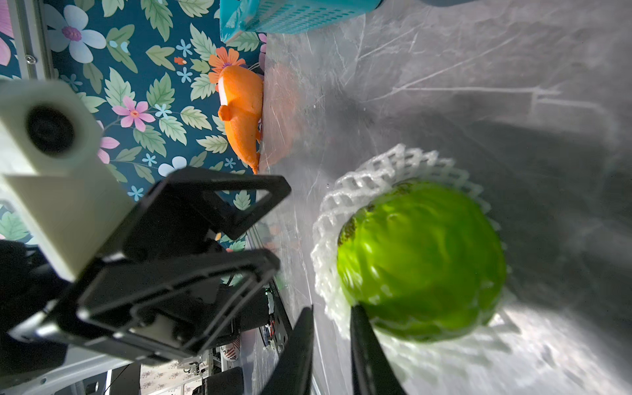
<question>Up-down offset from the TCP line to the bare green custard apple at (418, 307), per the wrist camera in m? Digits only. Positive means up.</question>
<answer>0.017</answer>
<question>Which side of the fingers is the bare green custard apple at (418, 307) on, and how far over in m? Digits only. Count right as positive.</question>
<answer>0.033</answer>
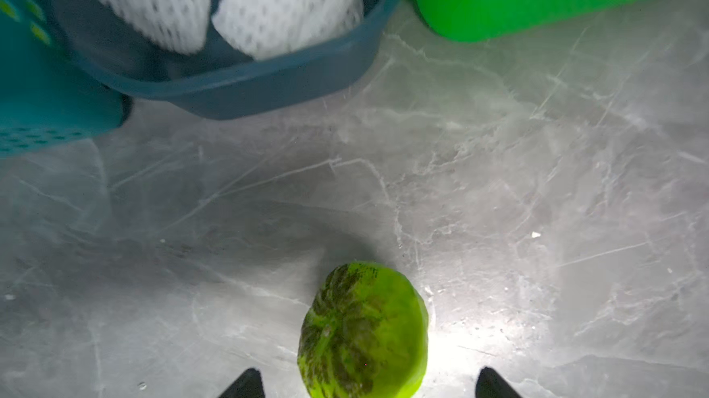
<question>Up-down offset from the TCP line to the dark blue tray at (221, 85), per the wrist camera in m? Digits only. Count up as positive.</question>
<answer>0.087</answer>
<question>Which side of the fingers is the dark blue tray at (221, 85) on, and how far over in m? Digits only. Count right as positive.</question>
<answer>-0.068</answer>
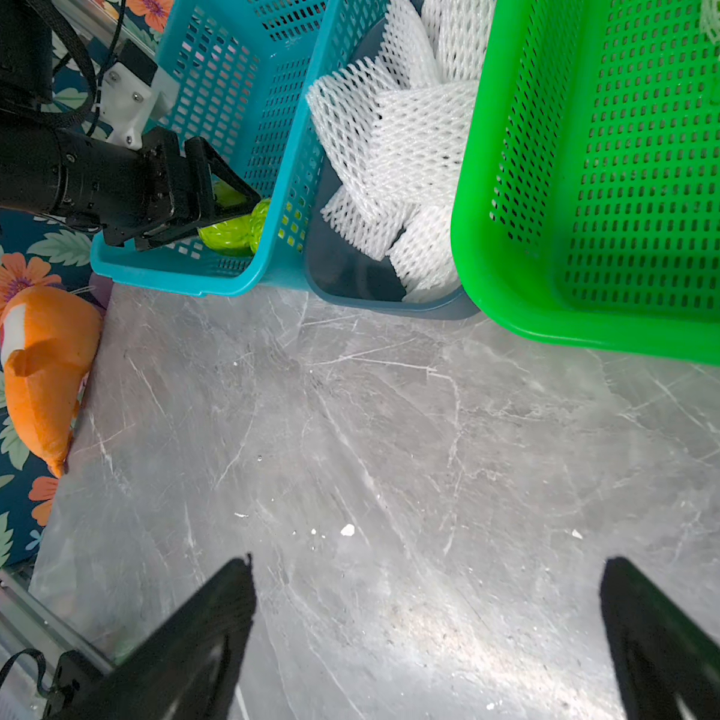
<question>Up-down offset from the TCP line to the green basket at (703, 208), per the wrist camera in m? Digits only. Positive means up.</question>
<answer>0.049</answer>
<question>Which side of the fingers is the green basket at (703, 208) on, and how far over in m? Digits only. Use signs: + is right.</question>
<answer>0.180</answer>
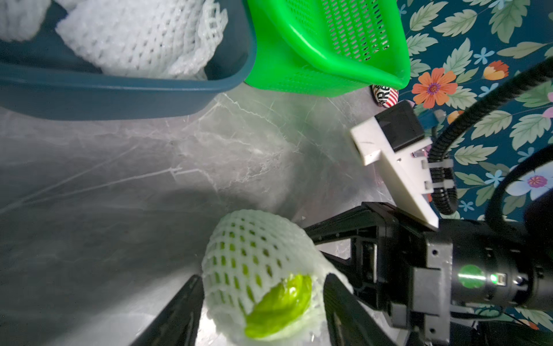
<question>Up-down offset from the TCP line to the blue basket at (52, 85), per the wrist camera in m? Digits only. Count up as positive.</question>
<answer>0.083</answer>
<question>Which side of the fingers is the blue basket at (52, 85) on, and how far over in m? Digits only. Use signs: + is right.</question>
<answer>-0.080</answer>
